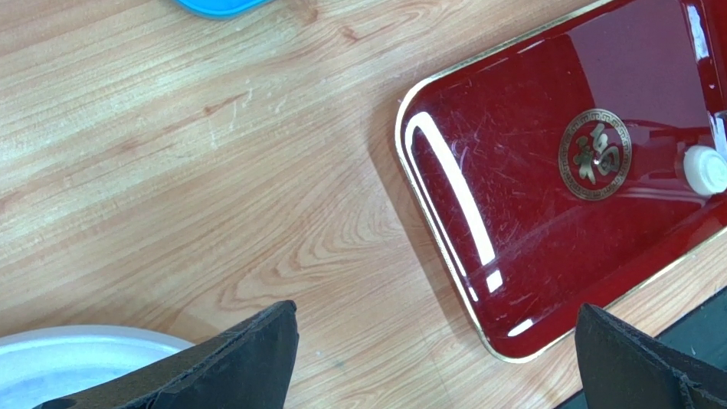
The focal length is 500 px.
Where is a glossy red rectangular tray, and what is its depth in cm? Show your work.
Location: (558, 227)
Endpoints: (545, 26), (656, 272)
Apparent span = √((656 - 545)² + (272 - 26)²) = 270 px
True span ≈ 16.9 cm
Depth = focal length · true span / apparent span = 500 · 16.9 / 270 = 31.3 cm
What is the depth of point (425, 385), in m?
0.292
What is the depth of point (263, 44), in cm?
22.8
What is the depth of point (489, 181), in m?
0.281
